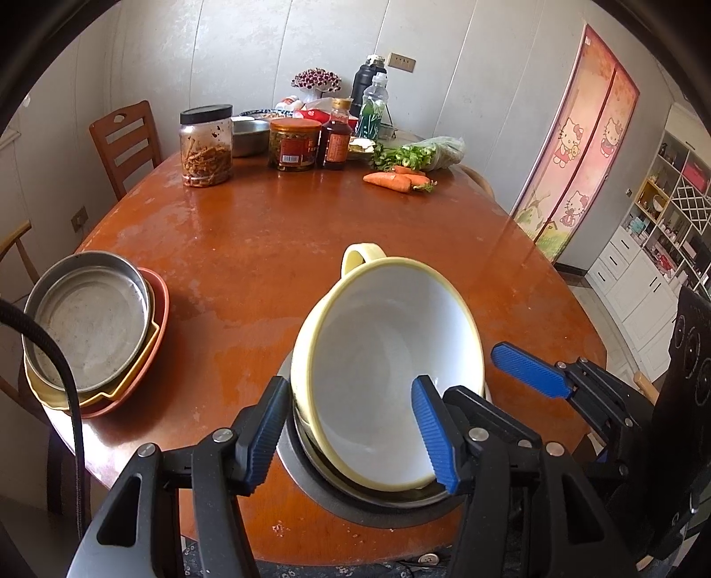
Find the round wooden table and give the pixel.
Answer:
(276, 249)

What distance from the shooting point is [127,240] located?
0.27 metres

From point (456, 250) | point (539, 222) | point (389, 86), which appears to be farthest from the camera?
point (539, 222)

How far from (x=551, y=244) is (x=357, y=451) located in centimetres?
250.3

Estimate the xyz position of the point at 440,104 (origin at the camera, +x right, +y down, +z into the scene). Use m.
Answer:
(0.425, -0.994, 0.991)

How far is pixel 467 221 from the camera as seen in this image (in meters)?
0.47

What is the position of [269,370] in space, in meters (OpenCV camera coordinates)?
(-0.065, 0.047, 0.202)

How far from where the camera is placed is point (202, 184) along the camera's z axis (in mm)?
376

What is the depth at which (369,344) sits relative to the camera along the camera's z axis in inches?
5.88

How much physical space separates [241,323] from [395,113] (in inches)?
49.62

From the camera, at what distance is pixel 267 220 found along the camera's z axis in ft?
1.11

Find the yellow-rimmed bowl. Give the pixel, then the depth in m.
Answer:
(382,369), 0.153 m

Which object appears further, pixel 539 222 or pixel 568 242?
pixel 568 242

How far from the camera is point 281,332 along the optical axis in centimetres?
22.8

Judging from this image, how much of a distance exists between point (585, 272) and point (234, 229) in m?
3.41

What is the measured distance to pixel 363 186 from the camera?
46.9 cm

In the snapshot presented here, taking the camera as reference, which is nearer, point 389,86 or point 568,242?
point 389,86

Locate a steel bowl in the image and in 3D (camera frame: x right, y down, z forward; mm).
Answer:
(352, 490), at (0, 88, 113)

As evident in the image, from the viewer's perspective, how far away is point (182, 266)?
0.840 ft

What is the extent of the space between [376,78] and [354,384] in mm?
744
